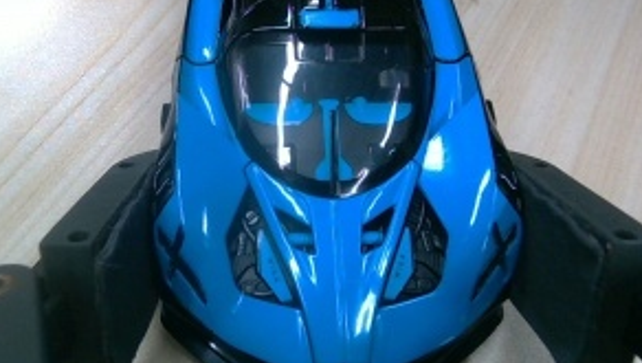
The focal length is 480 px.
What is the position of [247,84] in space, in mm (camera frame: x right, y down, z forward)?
(-15, -19, 94)

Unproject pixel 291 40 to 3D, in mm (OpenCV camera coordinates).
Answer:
(-6, -28, 93)

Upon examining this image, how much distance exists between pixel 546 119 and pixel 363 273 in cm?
7.5

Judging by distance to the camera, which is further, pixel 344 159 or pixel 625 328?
pixel 344 159

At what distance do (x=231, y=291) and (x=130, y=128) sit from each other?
2.28 inches

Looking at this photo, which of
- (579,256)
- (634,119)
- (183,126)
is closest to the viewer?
(579,256)

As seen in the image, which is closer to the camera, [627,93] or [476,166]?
[476,166]

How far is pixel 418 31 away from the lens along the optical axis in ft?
0.327

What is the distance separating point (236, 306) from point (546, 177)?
2.19 inches

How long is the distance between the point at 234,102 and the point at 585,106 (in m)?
0.095

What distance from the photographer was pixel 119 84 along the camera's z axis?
0.122m

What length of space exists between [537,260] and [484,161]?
1.9 centimetres

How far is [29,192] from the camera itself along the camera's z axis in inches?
4.19

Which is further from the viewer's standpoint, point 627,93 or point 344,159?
point 627,93

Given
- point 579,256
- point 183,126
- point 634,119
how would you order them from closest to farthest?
1. point 579,256
2. point 183,126
3. point 634,119

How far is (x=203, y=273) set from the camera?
0.081 metres

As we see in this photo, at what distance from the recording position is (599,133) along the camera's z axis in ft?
0.419

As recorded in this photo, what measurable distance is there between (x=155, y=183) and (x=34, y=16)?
0.285 feet

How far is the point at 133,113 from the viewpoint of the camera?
0.390 feet

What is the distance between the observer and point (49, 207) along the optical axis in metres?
0.105

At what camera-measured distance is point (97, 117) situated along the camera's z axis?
0.384 feet

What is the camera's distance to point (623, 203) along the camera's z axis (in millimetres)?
119

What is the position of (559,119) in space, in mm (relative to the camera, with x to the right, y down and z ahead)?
(62, -16, 129)
